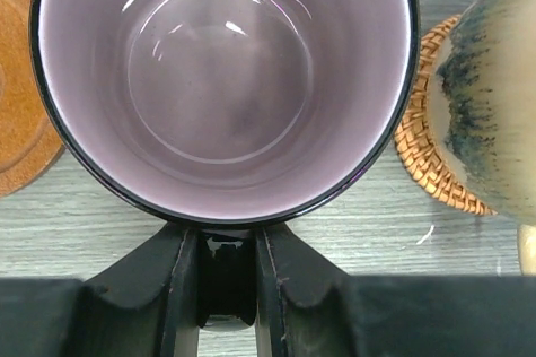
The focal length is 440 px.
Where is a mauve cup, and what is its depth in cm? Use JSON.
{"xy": [225, 22], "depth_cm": 16.7}
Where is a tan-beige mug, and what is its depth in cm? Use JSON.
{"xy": [513, 87], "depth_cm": 13.2}
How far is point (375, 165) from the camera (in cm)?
21.4
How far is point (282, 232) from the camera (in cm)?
10.8
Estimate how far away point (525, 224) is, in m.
0.164
